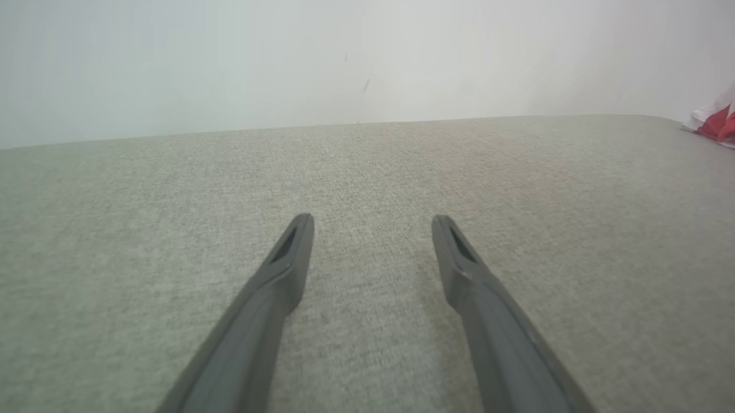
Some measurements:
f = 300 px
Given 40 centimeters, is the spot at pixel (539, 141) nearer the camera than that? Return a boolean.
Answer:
true
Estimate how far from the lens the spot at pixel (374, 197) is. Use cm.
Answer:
14
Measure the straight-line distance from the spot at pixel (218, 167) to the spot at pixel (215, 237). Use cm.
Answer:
6
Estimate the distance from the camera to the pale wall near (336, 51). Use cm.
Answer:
40
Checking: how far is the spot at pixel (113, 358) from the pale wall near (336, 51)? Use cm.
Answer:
42
